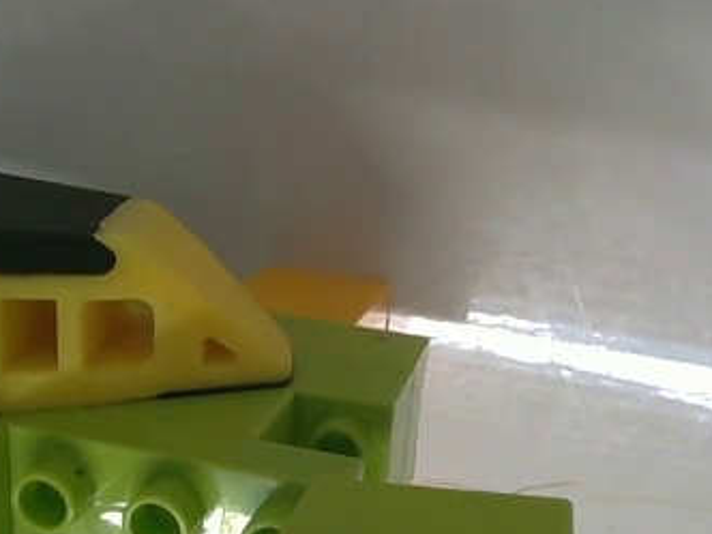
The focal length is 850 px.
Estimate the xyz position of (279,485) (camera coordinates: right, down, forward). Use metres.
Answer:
(-0.009, 0.027, 0.105)

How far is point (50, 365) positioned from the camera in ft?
0.389

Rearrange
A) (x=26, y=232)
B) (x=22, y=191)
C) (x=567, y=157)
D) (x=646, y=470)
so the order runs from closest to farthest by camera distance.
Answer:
1. (x=26, y=232)
2. (x=22, y=191)
3. (x=567, y=157)
4. (x=646, y=470)

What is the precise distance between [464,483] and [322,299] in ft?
0.224

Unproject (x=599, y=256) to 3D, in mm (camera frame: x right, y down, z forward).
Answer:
(57, -2, 193)

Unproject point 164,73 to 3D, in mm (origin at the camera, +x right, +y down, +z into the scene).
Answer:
(-45, -45, 205)

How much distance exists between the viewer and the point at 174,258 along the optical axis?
0.414ft

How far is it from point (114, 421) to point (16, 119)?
129mm

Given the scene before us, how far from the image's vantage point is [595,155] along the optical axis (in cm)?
18.6

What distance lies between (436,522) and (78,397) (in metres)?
0.057

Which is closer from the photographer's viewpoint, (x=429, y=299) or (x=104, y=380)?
(x=104, y=380)

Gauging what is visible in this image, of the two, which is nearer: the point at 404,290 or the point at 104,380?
the point at 104,380

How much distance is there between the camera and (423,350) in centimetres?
14.5

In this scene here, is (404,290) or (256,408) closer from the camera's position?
(256,408)

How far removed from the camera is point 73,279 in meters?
0.117

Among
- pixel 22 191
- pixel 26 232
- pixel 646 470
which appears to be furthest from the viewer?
pixel 646 470

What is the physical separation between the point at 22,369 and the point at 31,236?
18 mm

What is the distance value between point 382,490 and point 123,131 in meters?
0.145

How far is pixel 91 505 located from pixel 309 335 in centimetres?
4.8

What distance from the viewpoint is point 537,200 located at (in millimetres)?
193

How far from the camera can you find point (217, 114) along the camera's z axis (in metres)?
0.205

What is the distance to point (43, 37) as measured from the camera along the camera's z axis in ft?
0.687

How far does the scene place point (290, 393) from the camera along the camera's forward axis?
126 mm
